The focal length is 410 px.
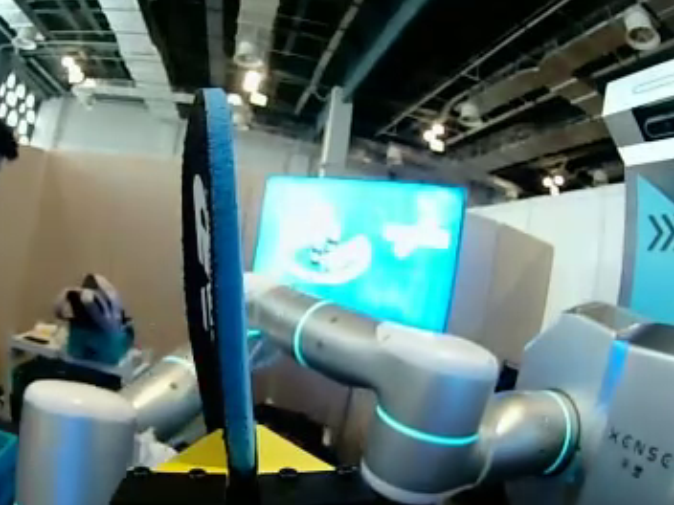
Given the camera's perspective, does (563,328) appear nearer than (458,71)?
Yes

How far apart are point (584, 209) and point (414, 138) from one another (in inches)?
189.70

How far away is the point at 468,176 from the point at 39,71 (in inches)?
333.16

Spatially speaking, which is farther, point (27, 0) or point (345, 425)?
point (27, 0)

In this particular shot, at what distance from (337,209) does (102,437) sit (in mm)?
1751

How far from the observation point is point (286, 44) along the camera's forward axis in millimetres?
5895

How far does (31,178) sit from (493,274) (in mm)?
3162

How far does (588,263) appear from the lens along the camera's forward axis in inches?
107.83

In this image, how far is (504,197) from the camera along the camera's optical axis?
773.1cm

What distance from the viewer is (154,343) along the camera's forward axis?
223.7 cm

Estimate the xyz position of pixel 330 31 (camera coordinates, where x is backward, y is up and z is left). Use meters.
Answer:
(-5.538, 3.351, -0.054)

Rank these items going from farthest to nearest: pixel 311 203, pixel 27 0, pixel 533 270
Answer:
pixel 27 0, pixel 533 270, pixel 311 203

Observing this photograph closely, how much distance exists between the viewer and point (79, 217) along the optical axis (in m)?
2.23

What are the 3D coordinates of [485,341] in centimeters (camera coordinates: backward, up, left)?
(-254.7, -56.8, -101.3)

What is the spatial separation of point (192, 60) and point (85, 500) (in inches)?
291.59

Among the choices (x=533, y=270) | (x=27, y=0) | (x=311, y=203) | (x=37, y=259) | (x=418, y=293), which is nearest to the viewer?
(x=418, y=293)

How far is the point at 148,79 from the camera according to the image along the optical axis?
5.98m

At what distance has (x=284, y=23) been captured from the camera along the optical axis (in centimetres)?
537.1

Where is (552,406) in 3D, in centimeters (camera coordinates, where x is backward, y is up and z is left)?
(-46.3, -19.5, -30.1)

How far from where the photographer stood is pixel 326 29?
5487 millimetres

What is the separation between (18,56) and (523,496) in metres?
8.48

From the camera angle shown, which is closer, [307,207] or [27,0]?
[307,207]

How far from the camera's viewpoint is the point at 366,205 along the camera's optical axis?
6.173ft
